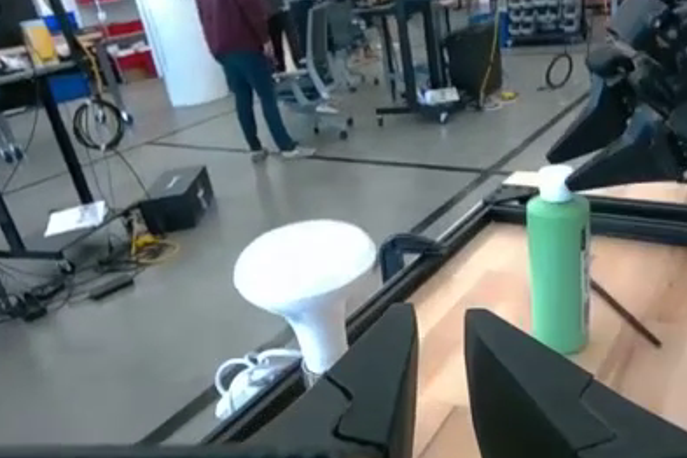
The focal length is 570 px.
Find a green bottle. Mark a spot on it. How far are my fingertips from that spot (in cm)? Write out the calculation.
Where the fingertips would meet: pixel (440, 329), depth ~ 11.0 cm
Green bottle: pixel (555, 207), depth ~ 44.4 cm
Forward = object depth - fingertip depth = 44.4 - 11.0 = 33.4 cm
Right of the fingertips ~ 12.1 cm
Down from the fingertips ~ -3.8 cm
Total distance = sqrt(forward**2 + right**2 + down**2) = sqrt(33.4**2 + 12.1**2 + (-3.8)**2) = 35.7 cm
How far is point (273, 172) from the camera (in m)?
3.802
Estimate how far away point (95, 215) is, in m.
3.071
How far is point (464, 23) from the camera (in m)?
4.866
